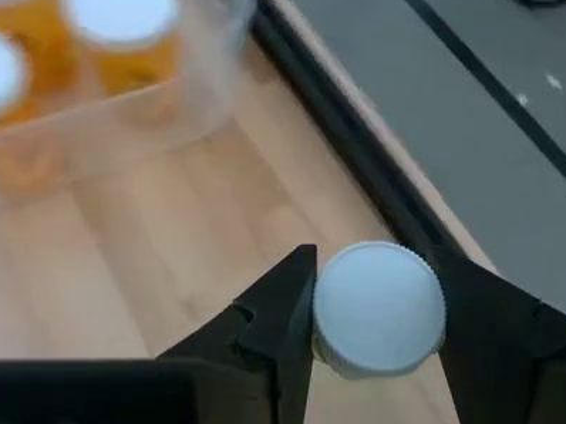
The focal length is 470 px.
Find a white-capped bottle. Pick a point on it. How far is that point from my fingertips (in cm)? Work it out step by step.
Where the fingertips would meet: pixel (380, 262), depth: about 10.9 cm
White-capped bottle: pixel (377, 309), depth: about 8.7 cm
Ahead = object depth - fingertip depth = 8.7 - 10.9 = -2.2 cm
Right of the fingertips: about -0.3 cm
Down from the fingertips: about 0.5 cm
Distance = sqrt(ahead^2 + right^2 + down^2) = sqrt((-2.2)^2 + (-0.3)^2 + 0.5^2) = 2.3 cm
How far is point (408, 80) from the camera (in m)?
1.339
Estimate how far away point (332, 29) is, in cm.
138.6
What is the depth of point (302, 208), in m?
0.250
